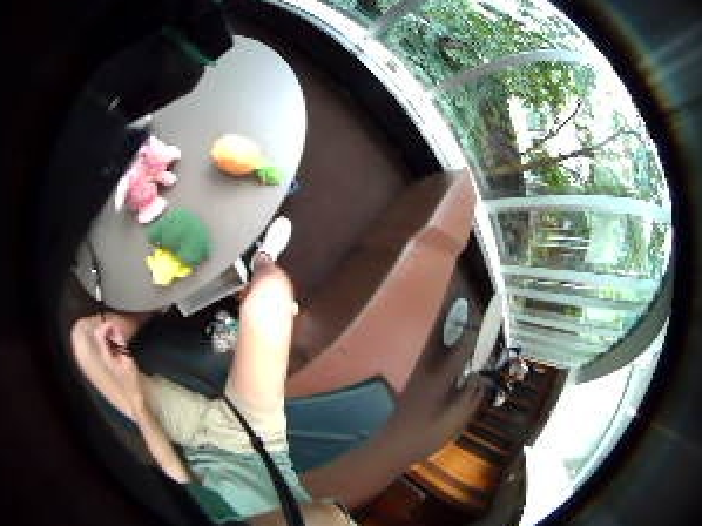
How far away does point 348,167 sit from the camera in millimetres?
991

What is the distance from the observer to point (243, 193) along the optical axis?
362mm

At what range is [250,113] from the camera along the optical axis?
12.64 inches

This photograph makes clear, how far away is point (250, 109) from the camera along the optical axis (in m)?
0.317

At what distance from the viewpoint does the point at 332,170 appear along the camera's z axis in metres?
0.937

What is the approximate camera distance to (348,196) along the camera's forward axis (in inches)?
39.63

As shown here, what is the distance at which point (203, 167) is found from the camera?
294mm
